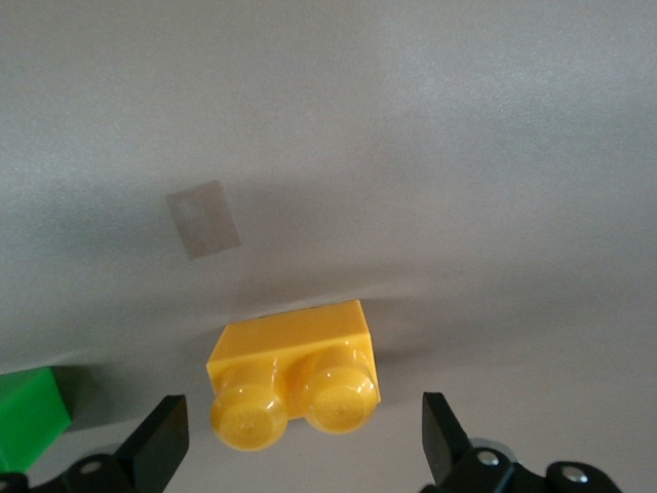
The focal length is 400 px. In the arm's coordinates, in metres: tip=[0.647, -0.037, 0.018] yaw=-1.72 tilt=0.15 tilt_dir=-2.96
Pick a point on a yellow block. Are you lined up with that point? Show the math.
Yellow block: at (295, 377)
Going straight down, the gripper lands at: (306, 401)
Gap right in the picture ≈ -0.004 m
Gap up in the picture ≈ 0.014 m
Picture right, in the arm's axes = (cos(yaw), sin(yaw)) = (cos(-1.72), sin(-1.72)) = (-0.149, -0.989)
Picture up, in the arm's axes = (-sin(yaw), cos(yaw)) = (0.989, -0.149)
Move = gap right × picture right + gap up × picture up = -0.004 × (-0.149, -0.989) + 0.014 × (0.989, -0.149) = (0.014, 0.002) m
New position = tip + move = (0.647, -0.037) + (0.014, 0.002) = (0.661, -0.035) m
Length of the move = √(0.014² + 0.002²) = 0.014 m
Lined up (within 0.02 m)? 0.014 < 0.02, so yes
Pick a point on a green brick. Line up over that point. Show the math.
Green brick: at (30, 416)
Going straight down, the gripper lands at: (306, 401)
Gap right in the picture ≈ -0.121 m
Gap up in the picture ≈ -0.009 m
Picture right, in the arm's axes = (cos(yaw), sin(yaw)) = (cos(-1.72), sin(-1.72)) = (-0.149, -0.989)
Picture up, in the arm's axes = (-sin(yaw), cos(yaw)) = (0.989, -0.149)
Move = gap right × picture right + gap up × picture up = -0.121 × (-0.149, -0.989) + (-0.009) × (0.989, -0.149) = (0.009, 0.121) m
New position = tip + move = (0.647, -0.037) + (0.009, 0.121) = (0.656, 0.084) m
Length of the move = √(0.009² + 0.121²) = 0.121 m
Lined up before the move (within 0.02 m)? 0.121 ≥ 0.02, so no
